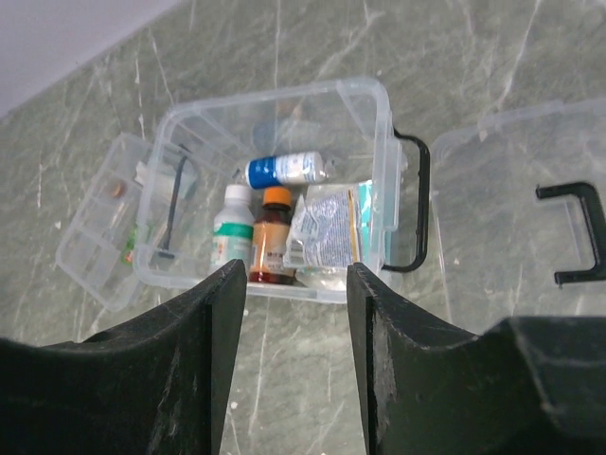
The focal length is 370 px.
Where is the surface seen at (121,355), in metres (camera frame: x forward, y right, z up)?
(0.055, -0.028, -0.020)

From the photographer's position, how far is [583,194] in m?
0.288

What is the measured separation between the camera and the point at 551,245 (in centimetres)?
30.8

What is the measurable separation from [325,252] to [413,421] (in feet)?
0.892

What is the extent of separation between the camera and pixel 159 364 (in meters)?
0.068

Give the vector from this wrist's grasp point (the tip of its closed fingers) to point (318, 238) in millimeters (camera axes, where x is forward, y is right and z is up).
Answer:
(189, 11, 5)

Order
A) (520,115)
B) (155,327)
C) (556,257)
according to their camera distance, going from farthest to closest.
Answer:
1. (520,115)
2. (556,257)
3. (155,327)

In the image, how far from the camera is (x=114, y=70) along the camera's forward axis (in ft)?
1.951

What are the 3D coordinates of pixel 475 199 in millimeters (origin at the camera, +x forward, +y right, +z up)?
(340, 152, 23)

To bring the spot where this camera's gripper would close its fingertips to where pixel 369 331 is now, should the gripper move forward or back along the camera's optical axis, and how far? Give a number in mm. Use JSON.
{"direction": "back", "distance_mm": 55}

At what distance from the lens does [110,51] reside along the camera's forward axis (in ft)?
2.005

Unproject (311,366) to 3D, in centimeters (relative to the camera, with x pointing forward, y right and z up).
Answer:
(36.3, 0.1, -13.8)

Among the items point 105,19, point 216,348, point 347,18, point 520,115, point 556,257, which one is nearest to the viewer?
point 216,348

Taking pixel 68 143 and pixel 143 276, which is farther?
pixel 68 143

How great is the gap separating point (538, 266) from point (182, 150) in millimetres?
339

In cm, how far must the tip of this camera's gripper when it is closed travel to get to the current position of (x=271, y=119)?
21.9

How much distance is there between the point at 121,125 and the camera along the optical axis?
55.6 cm

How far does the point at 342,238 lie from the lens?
0.333 m

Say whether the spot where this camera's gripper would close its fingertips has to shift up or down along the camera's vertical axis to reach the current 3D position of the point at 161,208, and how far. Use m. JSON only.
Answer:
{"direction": "up", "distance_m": 0.032}

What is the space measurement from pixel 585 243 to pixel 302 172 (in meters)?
0.254

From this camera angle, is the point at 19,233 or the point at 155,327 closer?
the point at 155,327

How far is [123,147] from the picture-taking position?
53.0 centimetres

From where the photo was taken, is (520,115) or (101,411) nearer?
(101,411)

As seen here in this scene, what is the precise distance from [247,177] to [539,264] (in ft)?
0.946

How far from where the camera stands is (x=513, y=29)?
1.188 feet

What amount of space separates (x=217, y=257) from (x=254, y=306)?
6.9cm
